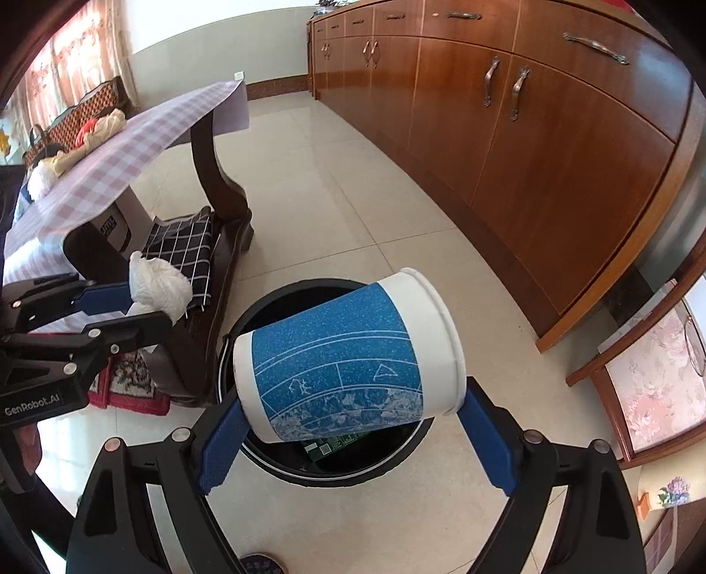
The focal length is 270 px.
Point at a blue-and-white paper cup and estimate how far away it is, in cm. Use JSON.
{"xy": [349, 358], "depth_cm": 9.4}
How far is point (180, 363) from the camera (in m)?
0.335
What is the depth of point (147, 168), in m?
1.176
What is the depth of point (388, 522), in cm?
36.0
